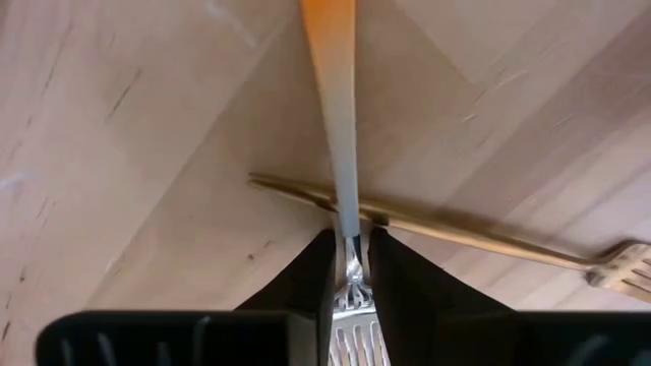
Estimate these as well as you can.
Prompt: How far do the fingertips need to slide left or right to match up with the gold fork @ (617, 270)?
a) 11cm to the right
b) 11cm to the left
Response: a)

Prompt: Tell me the distance from the viewpoint to the gold fork @ (617, 270).
a) 13cm
b) 46cm
c) 24cm
Response: a)

